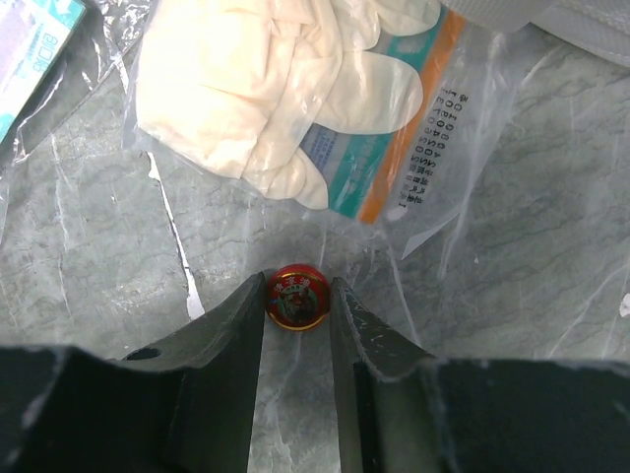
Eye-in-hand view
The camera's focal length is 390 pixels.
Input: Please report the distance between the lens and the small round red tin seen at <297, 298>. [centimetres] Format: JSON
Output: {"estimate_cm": 14.6}
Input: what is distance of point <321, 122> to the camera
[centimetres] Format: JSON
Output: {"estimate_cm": 13.7}
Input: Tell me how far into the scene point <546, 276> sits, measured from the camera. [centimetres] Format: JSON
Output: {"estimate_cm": 15.5}
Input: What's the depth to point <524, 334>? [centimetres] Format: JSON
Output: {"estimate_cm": 16.0}
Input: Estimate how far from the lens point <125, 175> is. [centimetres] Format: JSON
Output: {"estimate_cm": 14.3}
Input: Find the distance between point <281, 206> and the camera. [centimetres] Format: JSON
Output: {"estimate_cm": 14.7}
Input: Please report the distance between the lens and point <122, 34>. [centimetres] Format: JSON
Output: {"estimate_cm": 13.2}
